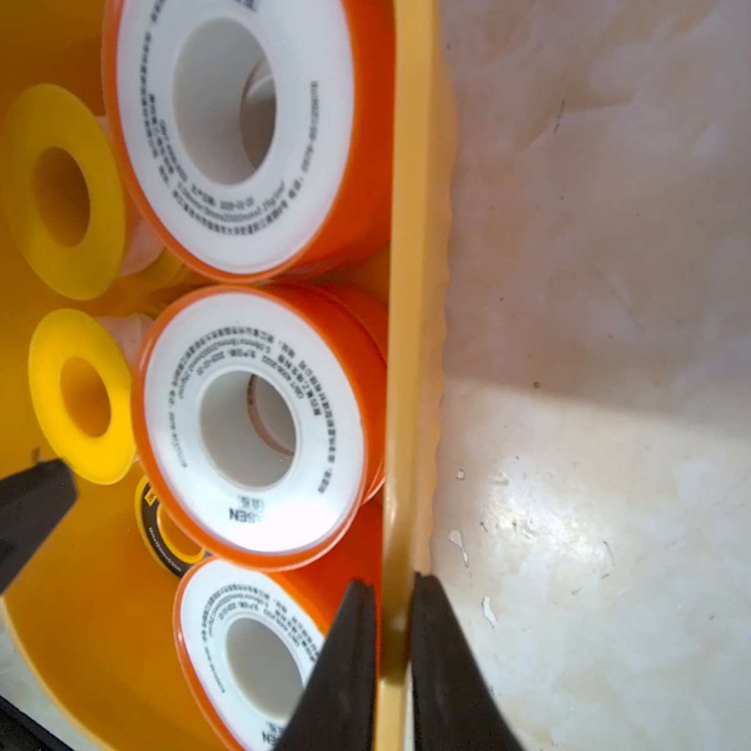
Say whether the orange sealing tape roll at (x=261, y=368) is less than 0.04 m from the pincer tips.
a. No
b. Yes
a
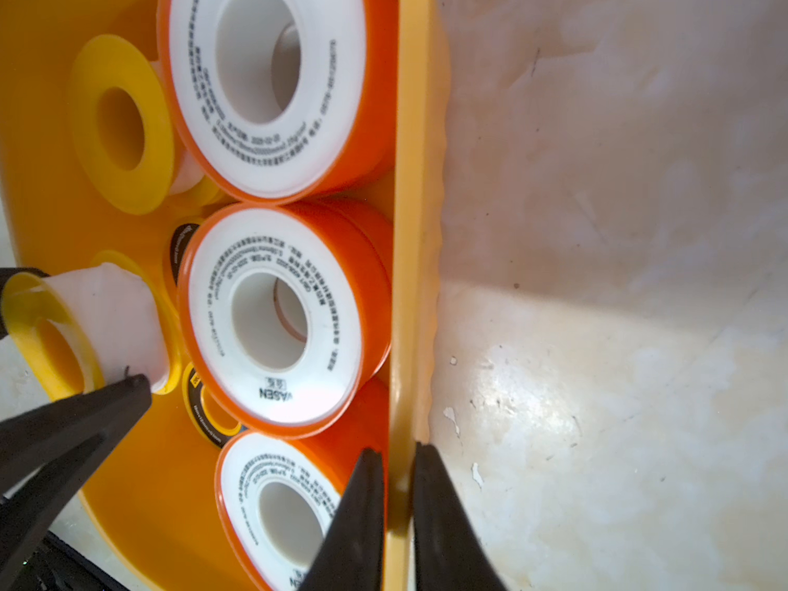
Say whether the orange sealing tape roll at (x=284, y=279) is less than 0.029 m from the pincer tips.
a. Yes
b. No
b
